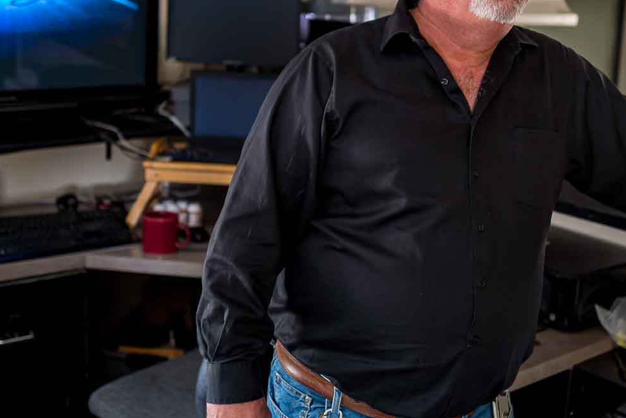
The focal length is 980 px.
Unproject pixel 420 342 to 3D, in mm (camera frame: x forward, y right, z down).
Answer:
(1564, 171, 211)

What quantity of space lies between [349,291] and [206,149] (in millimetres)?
1461

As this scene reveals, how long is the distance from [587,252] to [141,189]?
1643 mm

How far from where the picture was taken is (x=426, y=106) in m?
1.57

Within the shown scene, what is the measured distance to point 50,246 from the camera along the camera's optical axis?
8.94 feet

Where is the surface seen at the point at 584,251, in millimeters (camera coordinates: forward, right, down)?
(2394, 671, 105)

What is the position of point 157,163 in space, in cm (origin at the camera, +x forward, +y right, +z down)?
(286, -45, -13)

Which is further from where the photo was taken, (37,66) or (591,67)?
(37,66)

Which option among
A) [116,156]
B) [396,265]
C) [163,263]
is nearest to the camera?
[396,265]

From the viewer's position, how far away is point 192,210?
292 centimetres

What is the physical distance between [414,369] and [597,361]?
78 centimetres

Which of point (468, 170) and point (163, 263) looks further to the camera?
point (163, 263)

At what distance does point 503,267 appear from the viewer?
5.24 feet

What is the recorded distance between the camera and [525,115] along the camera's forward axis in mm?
1630

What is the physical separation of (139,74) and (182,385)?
128 centimetres

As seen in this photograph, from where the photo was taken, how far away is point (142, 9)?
10.4 feet

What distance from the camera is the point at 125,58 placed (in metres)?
3.19

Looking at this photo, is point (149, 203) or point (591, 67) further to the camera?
point (149, 203)

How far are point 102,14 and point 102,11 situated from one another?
0.04 feet

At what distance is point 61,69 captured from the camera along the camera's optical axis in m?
3.06

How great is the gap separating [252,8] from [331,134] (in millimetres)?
1722

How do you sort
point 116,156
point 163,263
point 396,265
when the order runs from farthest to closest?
1. point 116,156
2. point 163,263
3. point 396,265

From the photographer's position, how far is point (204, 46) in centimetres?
320
